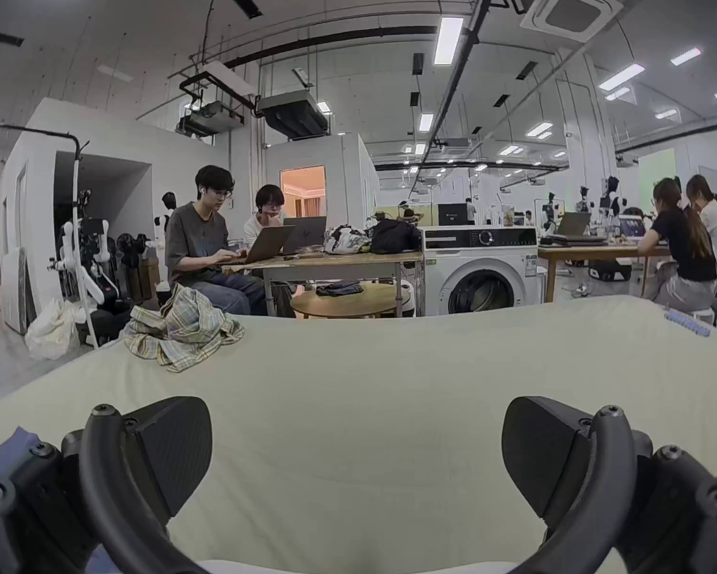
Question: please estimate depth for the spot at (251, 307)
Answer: 1.42 m

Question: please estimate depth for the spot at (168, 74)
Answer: 3.19 m

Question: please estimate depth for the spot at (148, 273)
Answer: 3.41 m

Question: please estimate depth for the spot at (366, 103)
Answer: 6.66 m

